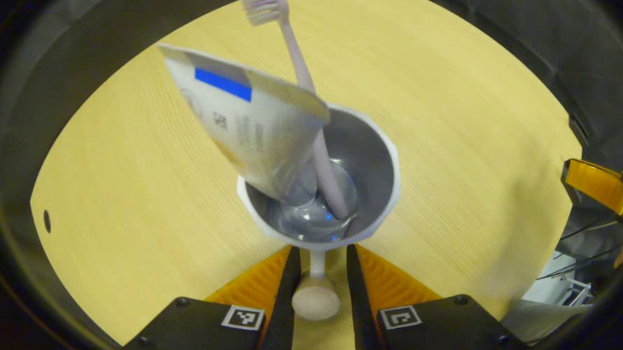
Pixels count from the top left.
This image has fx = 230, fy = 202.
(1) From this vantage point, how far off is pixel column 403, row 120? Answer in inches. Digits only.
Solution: 9.1
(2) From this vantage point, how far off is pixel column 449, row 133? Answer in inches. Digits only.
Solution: 8.8
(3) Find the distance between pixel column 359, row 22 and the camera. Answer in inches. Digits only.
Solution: 11.1
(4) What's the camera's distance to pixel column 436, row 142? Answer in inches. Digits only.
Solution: 8.7
